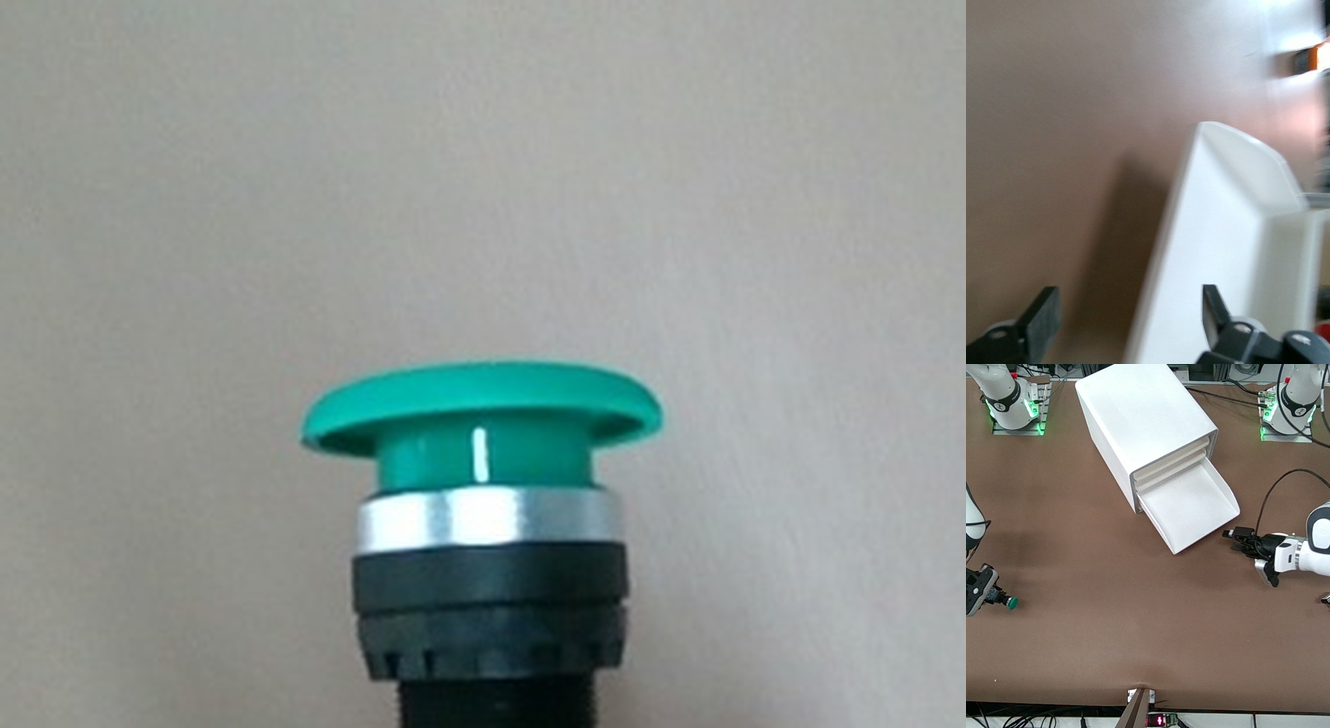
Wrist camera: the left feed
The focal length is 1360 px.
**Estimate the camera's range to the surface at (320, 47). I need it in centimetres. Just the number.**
26.9

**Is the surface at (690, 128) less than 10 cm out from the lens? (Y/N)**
N

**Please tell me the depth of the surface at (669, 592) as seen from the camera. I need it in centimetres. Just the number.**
24.6

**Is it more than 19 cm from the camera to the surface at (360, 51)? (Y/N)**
Y

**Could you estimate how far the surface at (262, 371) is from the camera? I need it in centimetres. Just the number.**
26.2

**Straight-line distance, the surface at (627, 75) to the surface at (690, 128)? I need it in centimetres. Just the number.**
1.6

